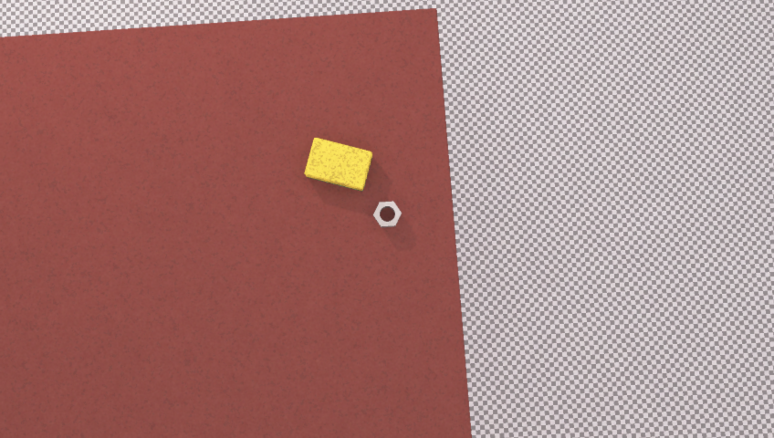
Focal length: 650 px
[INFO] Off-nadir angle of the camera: 6°
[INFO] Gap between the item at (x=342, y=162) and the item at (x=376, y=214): 34 mm
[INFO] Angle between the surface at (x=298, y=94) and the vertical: 90°
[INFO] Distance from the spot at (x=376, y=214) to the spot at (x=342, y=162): 98 mm
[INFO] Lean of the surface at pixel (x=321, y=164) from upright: 90°
